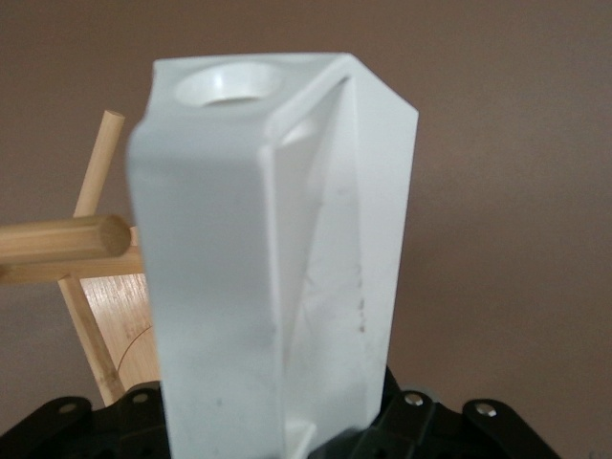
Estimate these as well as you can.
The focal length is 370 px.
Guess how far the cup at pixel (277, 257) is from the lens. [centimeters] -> about 6.1 cm
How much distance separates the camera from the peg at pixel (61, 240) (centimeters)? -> about 7.7 cm
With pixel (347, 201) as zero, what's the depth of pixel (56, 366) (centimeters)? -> about 25.7 cm
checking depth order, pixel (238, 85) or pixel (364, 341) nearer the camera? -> pixel (238, 85)
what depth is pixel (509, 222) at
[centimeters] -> about 39.6 cm
